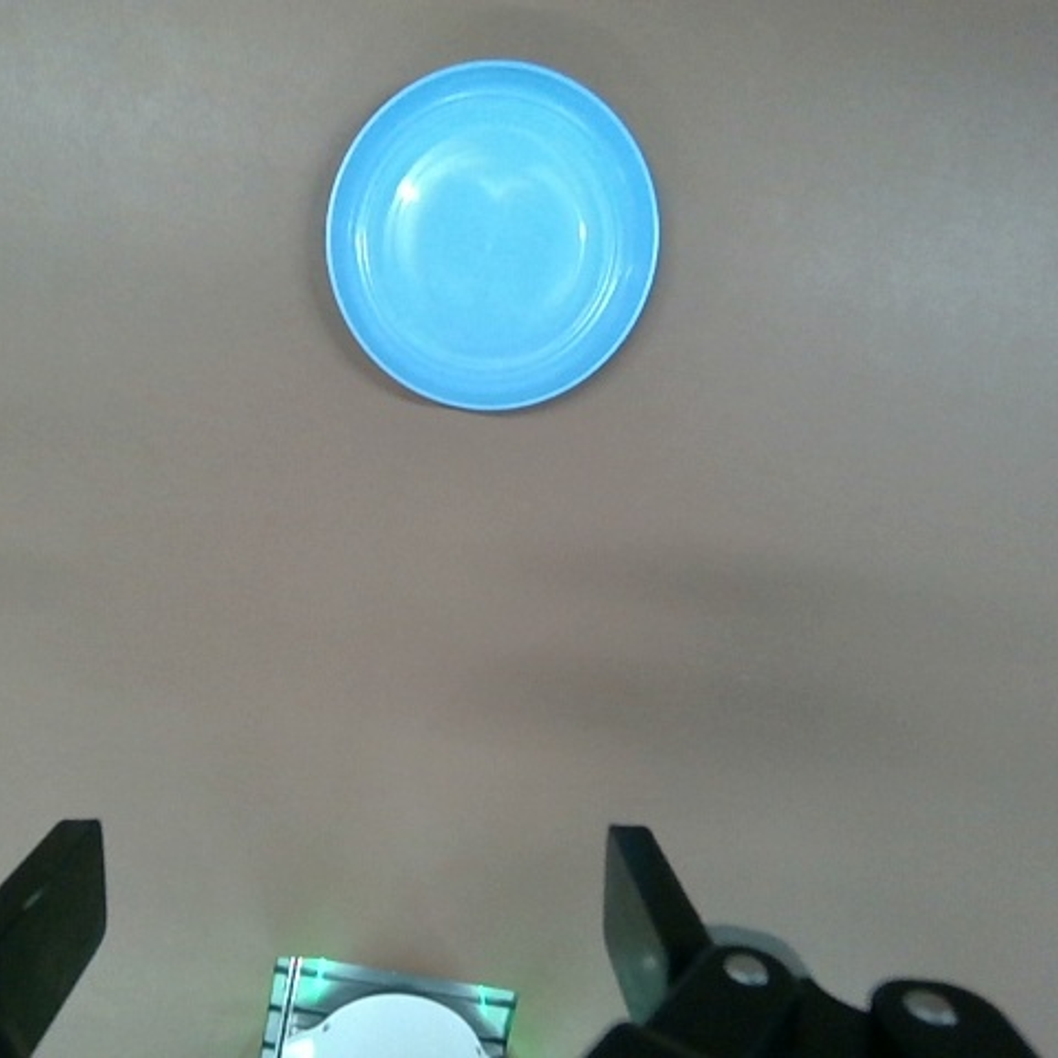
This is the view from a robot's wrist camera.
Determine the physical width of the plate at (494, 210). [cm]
Just about 19.9 cm.
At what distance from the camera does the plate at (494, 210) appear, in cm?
Close to 52.2 cm.
